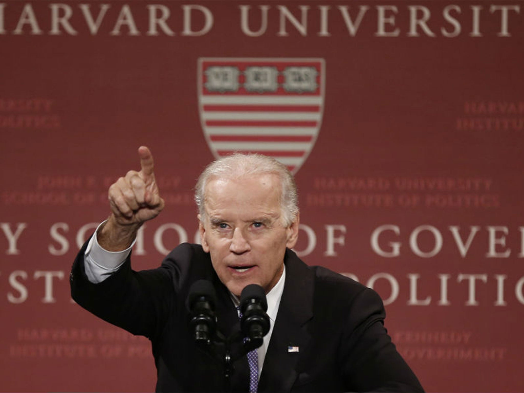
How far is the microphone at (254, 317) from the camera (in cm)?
1031.0
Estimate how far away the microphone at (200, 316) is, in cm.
1034.4
